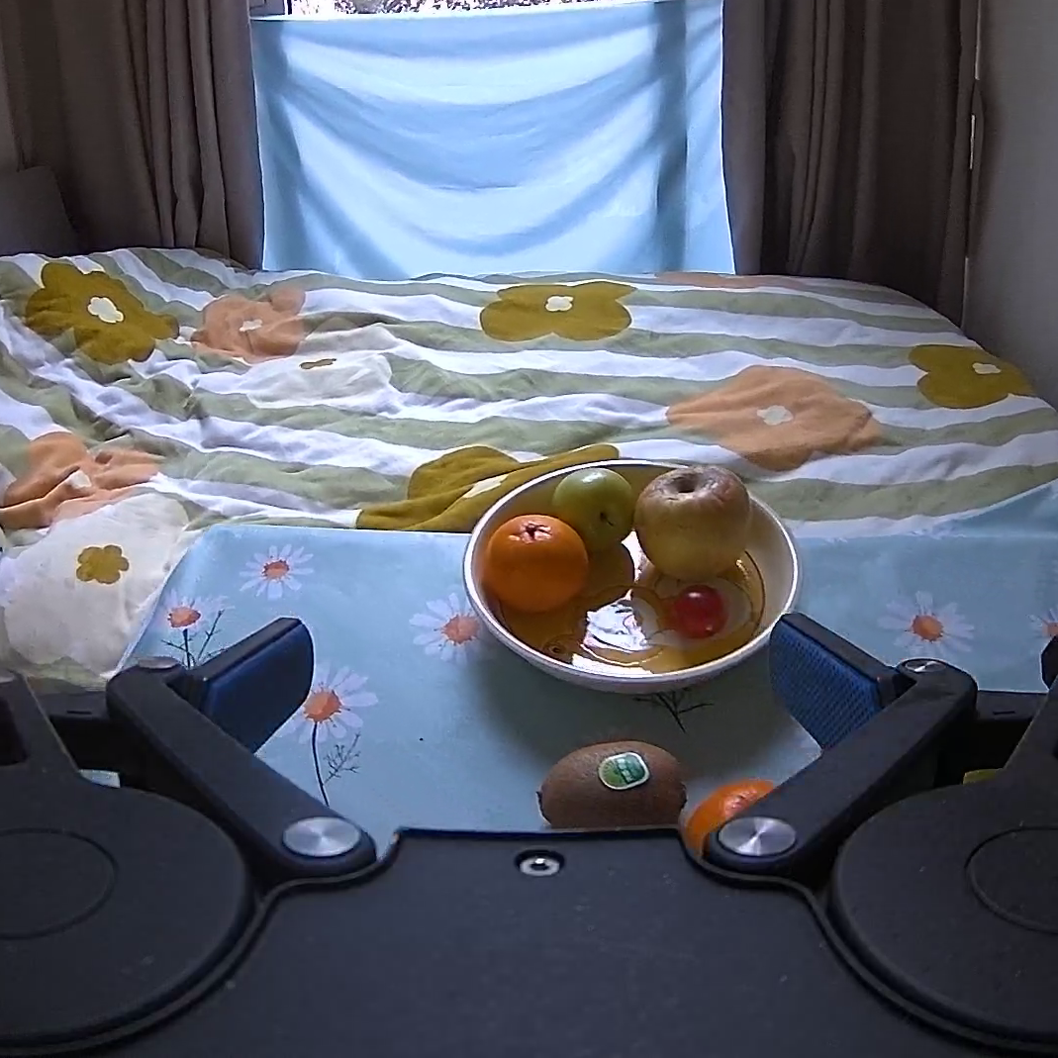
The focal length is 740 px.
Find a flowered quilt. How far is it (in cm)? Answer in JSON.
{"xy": [92, 412], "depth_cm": 105.1}
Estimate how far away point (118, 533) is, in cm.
80.2
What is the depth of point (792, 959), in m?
0.046
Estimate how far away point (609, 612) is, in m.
0.435
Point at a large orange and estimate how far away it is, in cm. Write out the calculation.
Pixel: (537, 564)
Endpoints: (485, 555), (587, 572)
Size in the image = sqrt((587 - 485)^2 + (572 - 555)^2) = 103 px
Physical size: about 6.0 cm
Depth = focal length * physical size / size in the image = 740 * 6.0 / 103 = 43.1 cm
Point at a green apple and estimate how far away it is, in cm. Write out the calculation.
Pixel: (592, 502)
Endpoints: (568, 474), (627, 534)
Size in the image = sqrt((627 - 568)^2 + (534 - 474)^2) = 84 px
Physical size: about 5.4 cm
Depth = focal length * physical size / size in the image = 740 * 5.4 / 84 = 47.6 cm
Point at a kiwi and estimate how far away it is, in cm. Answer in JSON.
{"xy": [614, 783], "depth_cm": 30.3}
